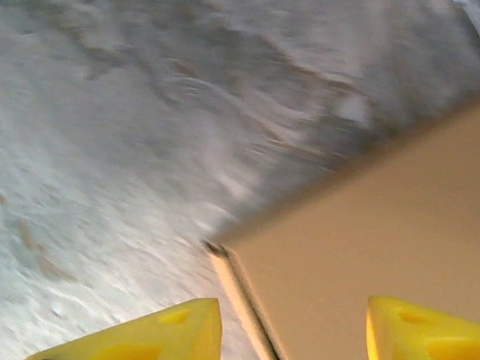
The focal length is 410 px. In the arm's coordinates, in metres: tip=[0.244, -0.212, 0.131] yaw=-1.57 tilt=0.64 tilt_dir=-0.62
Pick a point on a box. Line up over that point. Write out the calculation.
Box: pixel (473, 218)
Where the gripper would land: (199, 253)
Gap right in the picture ≈ 0.129 m
Gap up in the picture ≈ 0.016 m
Picture right, in the arm's axes = (cos(yaw), sin(yaw)) = (cos(-1.57), sin(-1.57)) = (0.001, -1.000)
Picture up, in the arm's axes = (-sin(yaw), cos(yaw)) = (1.000, 0.001)
Move = gap right × picture right + gap up × picture up = 0.129 × (0.001, -1.000) + 0.016 × (1.000, 0.001) = (0.016, -0.129) m
Goal = tip + move = (0.244, -0.212) + (0.016, -0.129) = (0.260, -0.341) m
Distance to move = √(0.016² + (-0.129)²) = 0.130 m
Lined up already (within 0.02 m)? 0.130 ≥ 0.02, so no
